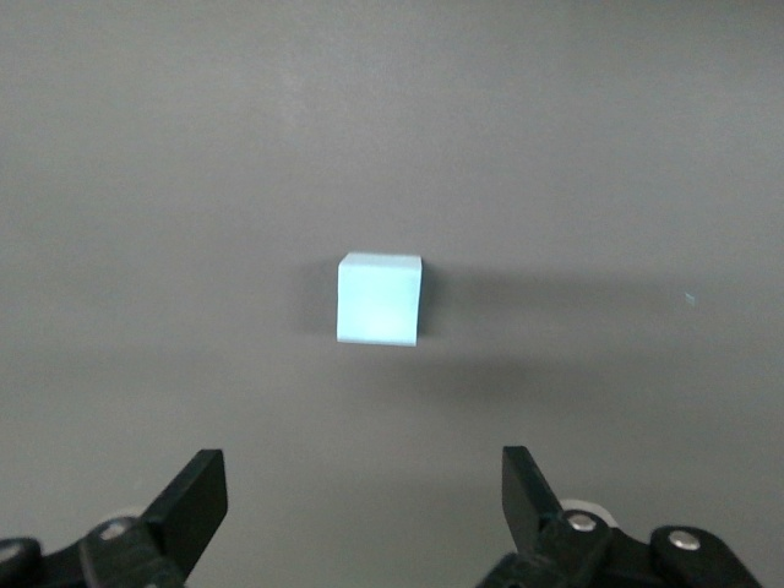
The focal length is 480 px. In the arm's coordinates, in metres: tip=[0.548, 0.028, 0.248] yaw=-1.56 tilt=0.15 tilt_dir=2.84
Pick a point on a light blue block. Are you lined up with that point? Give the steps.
Light blue block: at (380, 287)
Going straight down, the gripper lands at: (393, 325)
Gap right in the picture ≈ -0.010 m
Gap up in the picture ≈ 0.029 m
Picture right, in the arm's axes = (cos(yaw), sin(yaw)) = (cos(-1.56), sin(-1.56)) = (0.011, -1.000)
Picture up, in the arm's axes = (-sin(yaw), cos(yaw)) = (1.000, 0.011)
Move = gap right × picture right + gap up × picture up = -0.010 × (0.011, -1.000) + 0.029 × (1.000, 0.011) = (0.029, 0.010) m
New position = tip + move = (0.548, 0.028) + (0.029, 0.010) = (0.577, 0.038) m
Length of the move = √(0.029² + 0.010²) = 0.031 m
Lined up (within 0.02 m)? 0.031 ≥ 0.02, so no
